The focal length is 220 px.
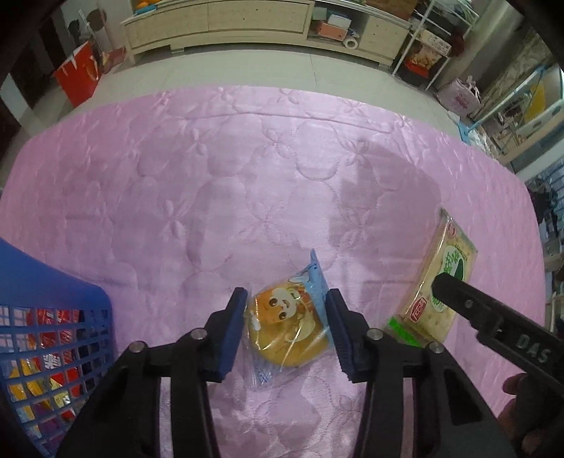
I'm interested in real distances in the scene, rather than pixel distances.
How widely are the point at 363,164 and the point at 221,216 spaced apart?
131 mm

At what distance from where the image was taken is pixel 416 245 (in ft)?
0.538

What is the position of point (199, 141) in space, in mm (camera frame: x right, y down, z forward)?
(-76, -84, 167)

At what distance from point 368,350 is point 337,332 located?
0.021m

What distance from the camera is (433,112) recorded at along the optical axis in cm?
95.4

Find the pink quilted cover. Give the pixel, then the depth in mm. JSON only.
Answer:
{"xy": [246, 183], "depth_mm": 161}

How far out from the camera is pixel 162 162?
15.8 centimetres

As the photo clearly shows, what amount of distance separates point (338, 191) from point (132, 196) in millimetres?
173

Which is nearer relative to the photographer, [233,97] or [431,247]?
[431,247]

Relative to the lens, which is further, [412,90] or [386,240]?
[412,90]

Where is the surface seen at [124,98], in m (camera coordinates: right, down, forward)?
(-0.850, -0.732, 0.720)

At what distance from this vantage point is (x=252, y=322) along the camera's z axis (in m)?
0.112

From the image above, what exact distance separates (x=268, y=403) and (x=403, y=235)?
16.9 centimetres

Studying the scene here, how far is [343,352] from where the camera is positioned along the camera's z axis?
0.076 meters

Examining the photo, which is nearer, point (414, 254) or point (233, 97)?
point (414, 254)

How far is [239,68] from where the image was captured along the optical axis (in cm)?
82.8

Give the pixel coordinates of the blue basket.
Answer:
(71, 317)

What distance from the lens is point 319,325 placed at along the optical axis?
0.365ft

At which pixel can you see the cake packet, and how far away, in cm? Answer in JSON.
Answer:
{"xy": [286, 331], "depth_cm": 11.0}

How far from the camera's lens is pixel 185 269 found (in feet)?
0.452
